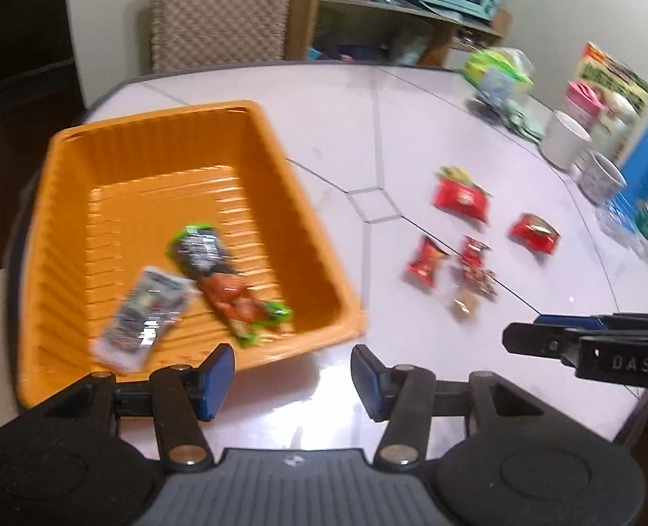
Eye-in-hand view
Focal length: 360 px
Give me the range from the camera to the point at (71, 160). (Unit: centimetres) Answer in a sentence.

I'd estimate 27.8 cm.

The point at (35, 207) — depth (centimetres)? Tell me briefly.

About 29.5 cm.

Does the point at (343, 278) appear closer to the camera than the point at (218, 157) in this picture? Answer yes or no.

yes

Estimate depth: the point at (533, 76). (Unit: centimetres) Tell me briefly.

Approximately 115.8 cm.

